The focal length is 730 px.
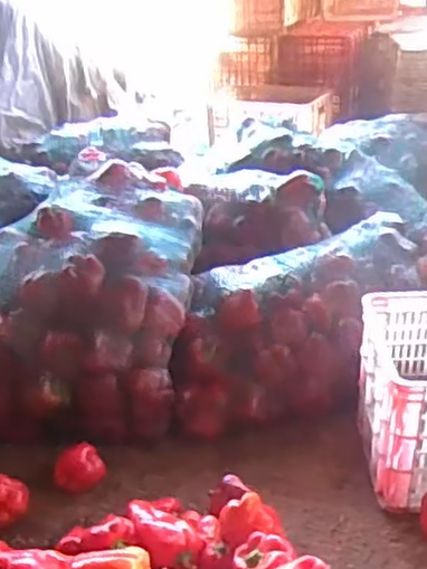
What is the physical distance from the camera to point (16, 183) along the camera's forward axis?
196.4cm

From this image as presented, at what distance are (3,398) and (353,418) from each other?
2.375 feet

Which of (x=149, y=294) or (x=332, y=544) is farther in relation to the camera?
(x=149, y=294)

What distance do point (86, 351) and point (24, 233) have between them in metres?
0.34

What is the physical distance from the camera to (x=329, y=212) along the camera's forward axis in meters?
2.08

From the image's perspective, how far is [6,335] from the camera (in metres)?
1.50

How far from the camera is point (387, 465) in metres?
1.29

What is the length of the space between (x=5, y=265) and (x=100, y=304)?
0.27m

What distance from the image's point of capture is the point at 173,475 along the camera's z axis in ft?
4.60

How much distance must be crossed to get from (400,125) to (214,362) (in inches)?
64.13

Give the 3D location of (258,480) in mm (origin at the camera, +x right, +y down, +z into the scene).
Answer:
(89, 387, 1403)

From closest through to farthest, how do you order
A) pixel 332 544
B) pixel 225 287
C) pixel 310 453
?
pixel 332 544 < pixel 310 453 < pixel 225 287

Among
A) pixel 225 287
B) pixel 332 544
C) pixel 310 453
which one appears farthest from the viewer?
pixel 225 287

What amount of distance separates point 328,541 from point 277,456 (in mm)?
268

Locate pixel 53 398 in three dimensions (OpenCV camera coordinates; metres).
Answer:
(-0.320, 0.230, 1.448)

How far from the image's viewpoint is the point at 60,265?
5.069 ft

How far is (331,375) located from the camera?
1.54 metres

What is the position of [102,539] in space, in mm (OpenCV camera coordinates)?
(-176, 401, 1109)

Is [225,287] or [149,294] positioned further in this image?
[225,287]

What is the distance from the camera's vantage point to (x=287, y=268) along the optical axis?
171.2 cm

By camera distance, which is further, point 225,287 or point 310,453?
point 225,287

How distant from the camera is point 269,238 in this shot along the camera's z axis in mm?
1903

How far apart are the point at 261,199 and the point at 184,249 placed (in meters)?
0.34
